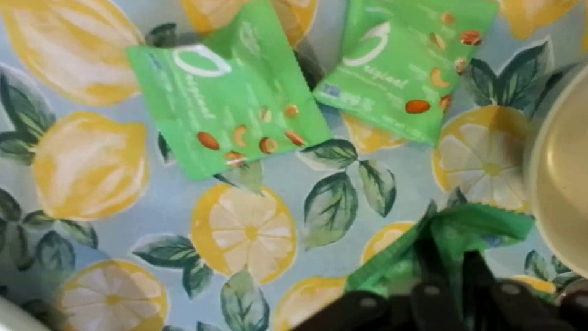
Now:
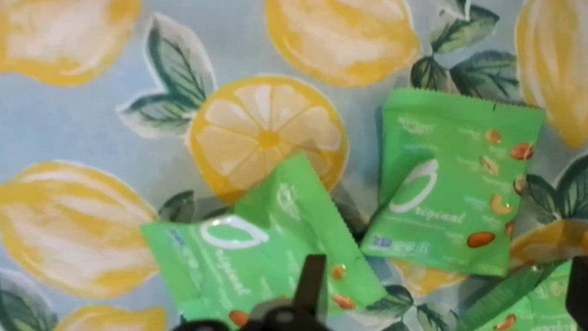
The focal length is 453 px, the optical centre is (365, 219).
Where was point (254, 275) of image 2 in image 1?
[219, 103]
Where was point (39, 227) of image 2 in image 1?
[42, 34]
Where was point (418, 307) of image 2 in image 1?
[361, 162]
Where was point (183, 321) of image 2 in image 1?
[161, 138]
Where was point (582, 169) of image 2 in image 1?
[524, 61]
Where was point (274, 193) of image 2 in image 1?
[238, 30]
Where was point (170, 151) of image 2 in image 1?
out of view
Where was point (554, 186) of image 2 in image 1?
[497, 74]
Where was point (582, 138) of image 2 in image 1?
[529, 32]
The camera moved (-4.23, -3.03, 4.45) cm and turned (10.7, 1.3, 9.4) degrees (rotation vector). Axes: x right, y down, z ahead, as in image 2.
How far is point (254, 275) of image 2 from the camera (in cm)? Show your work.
In image 1: (219, 103)
Lens distortion: small
Without the rotation = (219, 103) rotated by (-10.7, -1.3, -9.4) degrees = (201, 215)
Parallax in y = 215 − 275 = -60 px
Pixels from centre = 215 − 219 = -4 px
Depth = (focal length × move down − pixels from centre × move ahead) ÷ parallax = (453 × (-3.03) − (-4) × 4.45) ÷ (-60) = (-1372.59 − (-17.8)) ÷ (-60) = -1354.79 ÷ (-60) = 22.6 cm
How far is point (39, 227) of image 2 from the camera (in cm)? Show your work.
In image 1: (42, 34)
Lens distortion: small
Without the rotation = (42, 34) rotated by (-10.7, -1.3, -9.4) degrees = (23, 177)
Parallax in y = 177 − 227 = -50 px
Pixels from centre = 177 − 219 = -42 px
Depth = (focal length × move down − pixels from centre × move ahead) ÷ parallax = (453 × (-3.03) − (-42) × 4.45) ÷ (-50) = (-1372.59 − (-186.9)) ÷ (-50) = -1185.69 ÷ (-50) = 23.7 cm
